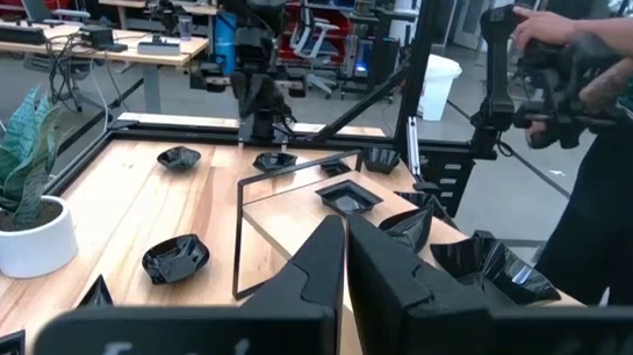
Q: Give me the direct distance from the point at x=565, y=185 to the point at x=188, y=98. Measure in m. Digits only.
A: 3.32
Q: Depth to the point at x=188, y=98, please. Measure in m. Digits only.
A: 3.56
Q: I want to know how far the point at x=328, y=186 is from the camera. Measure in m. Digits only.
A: 0.50
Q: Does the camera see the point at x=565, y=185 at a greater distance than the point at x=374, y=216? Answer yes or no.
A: yes
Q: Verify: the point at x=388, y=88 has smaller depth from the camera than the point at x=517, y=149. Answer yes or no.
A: yes
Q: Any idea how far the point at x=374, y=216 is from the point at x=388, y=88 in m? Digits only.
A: 0.55
